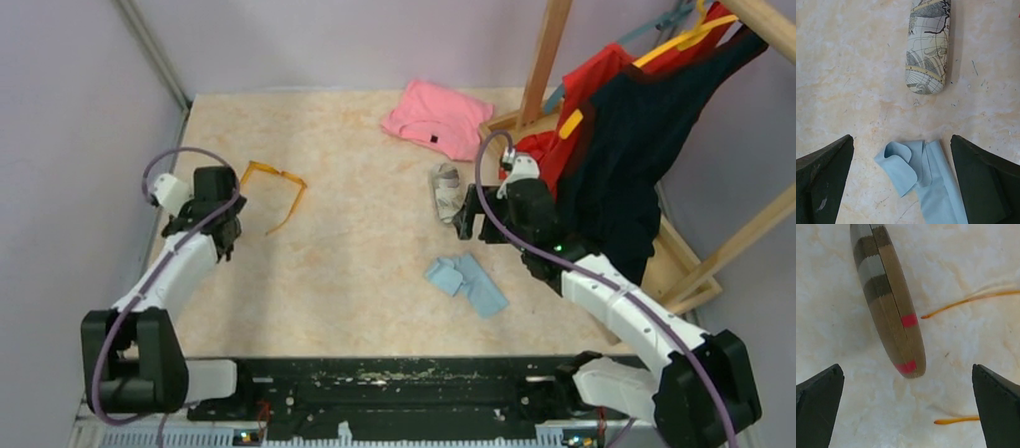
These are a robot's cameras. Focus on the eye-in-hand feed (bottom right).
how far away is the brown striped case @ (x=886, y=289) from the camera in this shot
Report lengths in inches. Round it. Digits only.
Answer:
7
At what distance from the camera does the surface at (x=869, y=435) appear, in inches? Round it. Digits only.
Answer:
9
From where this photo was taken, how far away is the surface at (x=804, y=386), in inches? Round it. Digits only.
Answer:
4
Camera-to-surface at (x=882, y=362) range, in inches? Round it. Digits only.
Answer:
9
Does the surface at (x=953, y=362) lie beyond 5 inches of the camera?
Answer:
yep
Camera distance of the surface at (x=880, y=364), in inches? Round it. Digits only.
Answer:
9
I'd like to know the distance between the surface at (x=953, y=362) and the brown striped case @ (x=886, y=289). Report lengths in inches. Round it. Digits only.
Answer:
5
